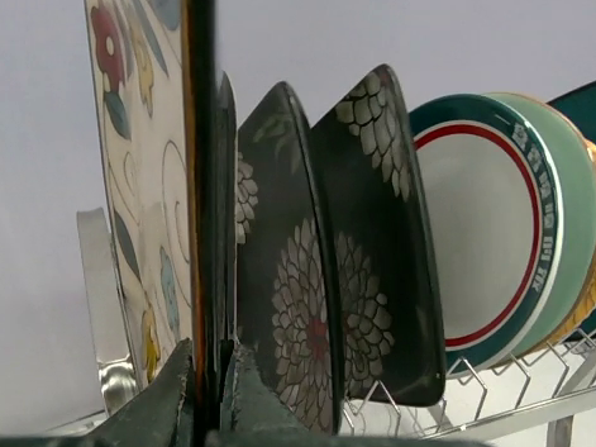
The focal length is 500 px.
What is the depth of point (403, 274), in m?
0.288
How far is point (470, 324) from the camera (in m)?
0.329
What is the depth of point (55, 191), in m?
0.474
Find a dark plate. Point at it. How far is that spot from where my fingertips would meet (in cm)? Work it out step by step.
Where the fingertips would meet: at (220, 354), depth ~ 14.9 cm
Dark plate: at (362, 141), depth ~ 31.5 cm
Ahead = object depth - fingertip depth = 31.5 - 14.9 = 16.6 cm
Right of the fingertips ~ 8.4 cm
Down from the fingertips ~ -11.7 cm
Straight-line distance = sqrt(ahead**2 + right**2 + down**2) = sqrt(16.6**2 + 8.4**2 + (-11.7)**2) = 22.0 cm
